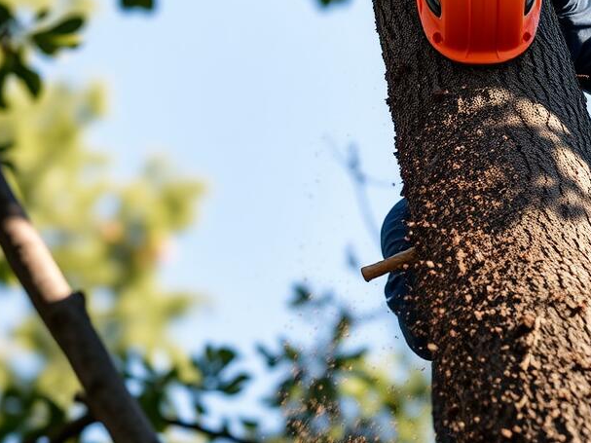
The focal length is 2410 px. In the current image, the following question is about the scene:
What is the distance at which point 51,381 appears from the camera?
26.5 meters

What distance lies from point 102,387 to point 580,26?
143 centimetres

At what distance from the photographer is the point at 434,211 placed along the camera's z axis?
3878 millimetres

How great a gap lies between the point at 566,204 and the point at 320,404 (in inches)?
119

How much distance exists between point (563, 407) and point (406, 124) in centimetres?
114

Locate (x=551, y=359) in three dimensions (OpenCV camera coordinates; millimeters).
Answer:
(352, 190, 3300)

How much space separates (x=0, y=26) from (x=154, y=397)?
1.26 metres

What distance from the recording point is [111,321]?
28902 mm

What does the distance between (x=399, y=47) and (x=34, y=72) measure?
3.38 meters

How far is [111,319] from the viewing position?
2893cm

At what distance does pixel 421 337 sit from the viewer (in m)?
4.62

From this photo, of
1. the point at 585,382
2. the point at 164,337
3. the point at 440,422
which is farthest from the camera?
the point at 164,337

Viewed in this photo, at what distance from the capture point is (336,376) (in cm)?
724

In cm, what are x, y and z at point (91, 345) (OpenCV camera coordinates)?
(-49, 30, 585)

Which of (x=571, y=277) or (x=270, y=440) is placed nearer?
(x=571, y=277)

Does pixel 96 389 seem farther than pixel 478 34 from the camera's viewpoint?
Yes

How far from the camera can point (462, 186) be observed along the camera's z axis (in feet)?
12.6

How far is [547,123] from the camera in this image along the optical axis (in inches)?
159

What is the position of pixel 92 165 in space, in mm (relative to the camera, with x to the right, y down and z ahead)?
(-2508, -696, 29787)

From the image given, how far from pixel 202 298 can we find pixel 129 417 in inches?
974

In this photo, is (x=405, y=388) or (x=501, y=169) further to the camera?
(x=405, y=388)

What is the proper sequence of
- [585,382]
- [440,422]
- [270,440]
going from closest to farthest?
1. [585,382]
2. [440,422]
3. [270,440]

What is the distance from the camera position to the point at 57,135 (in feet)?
96.5
